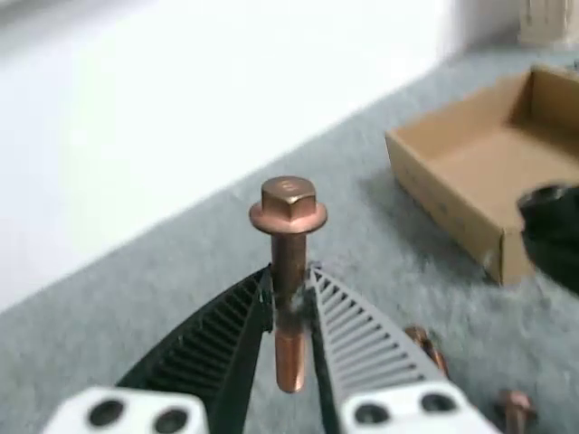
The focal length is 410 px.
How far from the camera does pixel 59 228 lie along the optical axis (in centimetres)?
42.5

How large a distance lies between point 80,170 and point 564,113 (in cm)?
44.9

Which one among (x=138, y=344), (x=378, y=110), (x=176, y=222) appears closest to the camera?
(x=138, y=344)

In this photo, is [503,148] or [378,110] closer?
[503,148]

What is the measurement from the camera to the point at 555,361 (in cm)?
22.1

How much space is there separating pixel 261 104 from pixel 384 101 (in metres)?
0.16

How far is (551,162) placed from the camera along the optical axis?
1.102ft

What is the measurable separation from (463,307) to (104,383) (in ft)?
0.88

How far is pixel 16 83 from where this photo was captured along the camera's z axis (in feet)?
1.16

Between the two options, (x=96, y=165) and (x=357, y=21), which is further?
(x=357, y=21)

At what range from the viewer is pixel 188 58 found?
404 mm

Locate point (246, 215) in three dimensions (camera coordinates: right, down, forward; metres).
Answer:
(-0.045, -0.003, 0.423)

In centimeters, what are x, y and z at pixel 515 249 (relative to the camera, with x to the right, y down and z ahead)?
(13.6, 1.8, 24.6)

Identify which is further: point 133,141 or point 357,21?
point 357,21

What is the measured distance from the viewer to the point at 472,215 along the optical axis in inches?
10.29

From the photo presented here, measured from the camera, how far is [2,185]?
384 mm

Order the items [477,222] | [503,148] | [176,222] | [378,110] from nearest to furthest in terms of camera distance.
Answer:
[477,222]
[503,148]
[176,222]
[378,110]

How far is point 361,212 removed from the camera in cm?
36.9

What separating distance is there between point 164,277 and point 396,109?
326 millimetres

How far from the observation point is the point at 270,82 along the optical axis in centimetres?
45.2

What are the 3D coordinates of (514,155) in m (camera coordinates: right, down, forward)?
(0.196, -0.056, 0.357)

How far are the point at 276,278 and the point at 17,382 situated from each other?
0.34 meters
